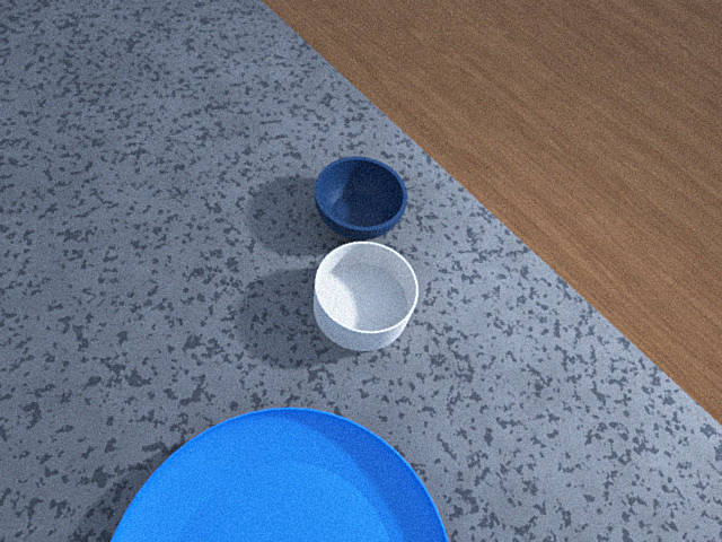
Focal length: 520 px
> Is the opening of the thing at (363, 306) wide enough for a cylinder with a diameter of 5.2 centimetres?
Yes.
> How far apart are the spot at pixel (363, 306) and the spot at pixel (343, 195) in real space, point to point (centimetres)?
13.4
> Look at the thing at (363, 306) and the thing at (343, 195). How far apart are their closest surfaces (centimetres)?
1.4
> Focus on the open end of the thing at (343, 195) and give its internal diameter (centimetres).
8.5
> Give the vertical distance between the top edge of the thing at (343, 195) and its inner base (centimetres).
3.6
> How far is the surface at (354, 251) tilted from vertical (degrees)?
0
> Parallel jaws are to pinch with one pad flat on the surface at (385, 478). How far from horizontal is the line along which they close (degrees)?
68
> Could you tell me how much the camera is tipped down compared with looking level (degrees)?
59
